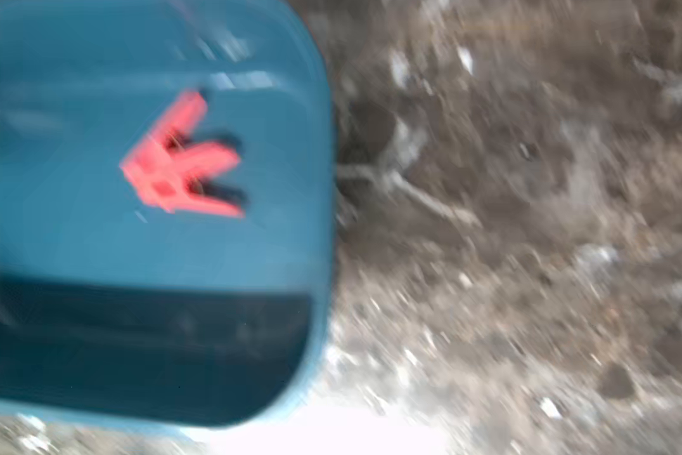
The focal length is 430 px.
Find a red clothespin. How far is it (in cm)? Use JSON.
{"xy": [164, 167], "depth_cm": 22.1}
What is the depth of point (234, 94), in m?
0.222
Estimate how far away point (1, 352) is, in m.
0.242
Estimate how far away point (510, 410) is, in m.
0.207
